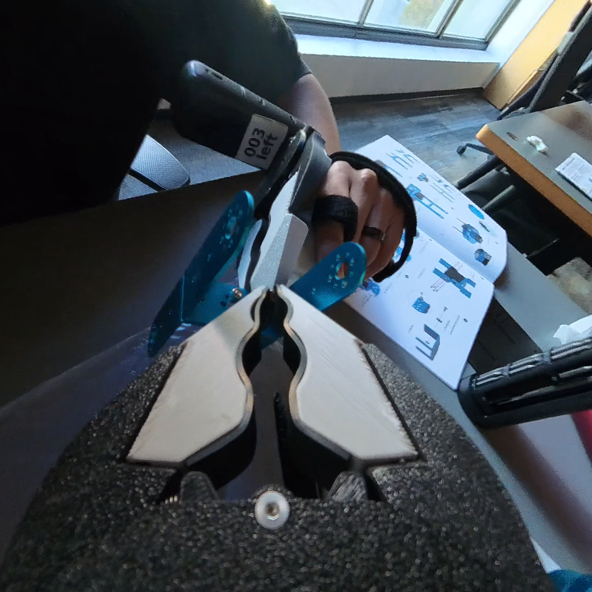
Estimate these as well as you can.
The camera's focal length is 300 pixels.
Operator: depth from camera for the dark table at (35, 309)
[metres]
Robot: 0.218 metres
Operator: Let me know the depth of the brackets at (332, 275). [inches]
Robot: 5.6 inches
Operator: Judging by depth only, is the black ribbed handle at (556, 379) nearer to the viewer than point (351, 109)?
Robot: yes
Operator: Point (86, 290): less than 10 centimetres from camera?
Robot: no
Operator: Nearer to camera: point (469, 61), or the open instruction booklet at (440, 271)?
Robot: the open instruction booklet at (440, 271)
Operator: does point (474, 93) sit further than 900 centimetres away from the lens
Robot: no
